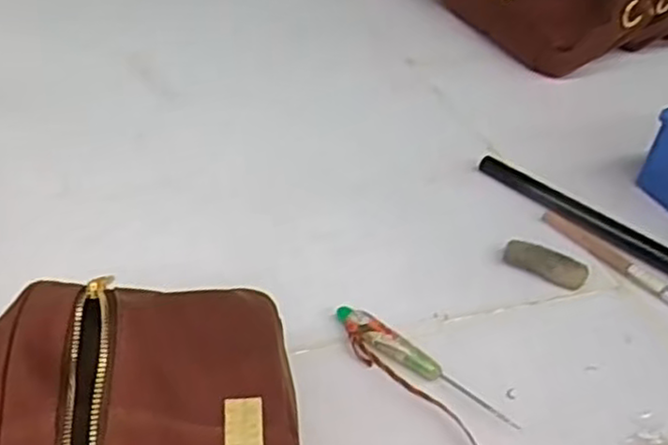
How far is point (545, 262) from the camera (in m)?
0.47
